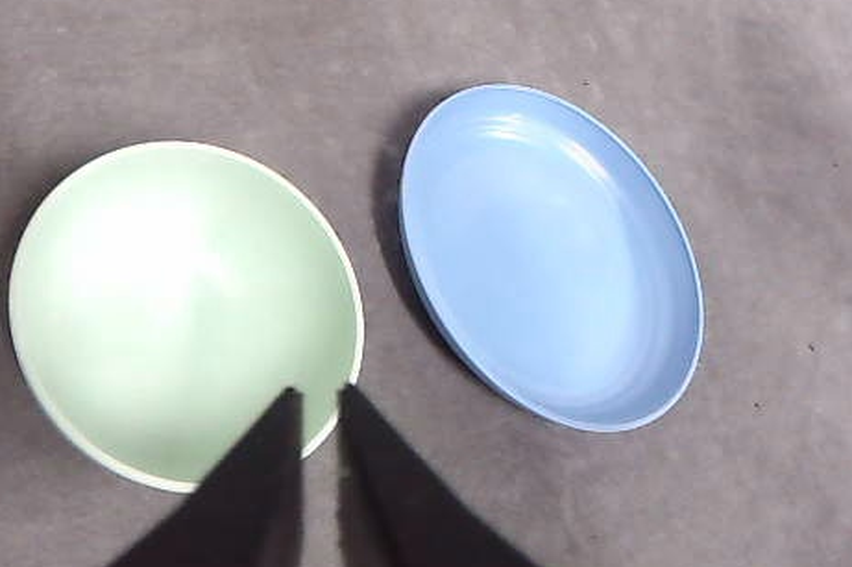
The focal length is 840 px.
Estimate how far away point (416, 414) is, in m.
0.40
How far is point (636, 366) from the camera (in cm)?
46.3
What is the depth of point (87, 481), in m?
0.33
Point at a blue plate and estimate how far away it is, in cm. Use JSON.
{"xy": [553, 263], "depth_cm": 47.7}
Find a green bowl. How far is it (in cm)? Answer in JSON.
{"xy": [183, 287], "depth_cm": 36.8}
